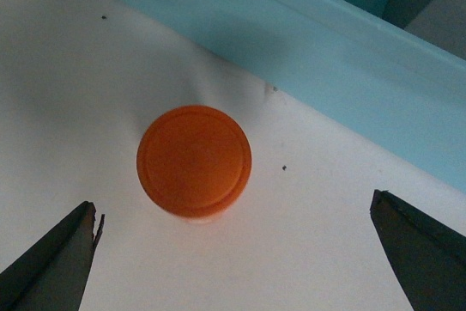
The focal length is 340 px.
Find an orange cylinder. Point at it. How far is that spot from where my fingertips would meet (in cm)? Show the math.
Where the fingertips would meet: pixel (218, 204), depth: about 10.0 cm
Orange cylinder: pixel (194, 160), depth: about 14.2 cm
Ahead = object depth - fingertip depth = 14.2 - 10.0 = 4.2 cm
Right of the fingertips: about -0.7 cm
Down from the fingertips: about -0.9 cm
Straight-line distance = sqrt(ahead^2 + right^2 + down^2) = sqrt(4.2^2 + (-0.7)^2 + (-0.9)^2) = 4.4 cm
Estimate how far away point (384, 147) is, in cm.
21.2
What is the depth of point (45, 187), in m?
0.219
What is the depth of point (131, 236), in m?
0.211
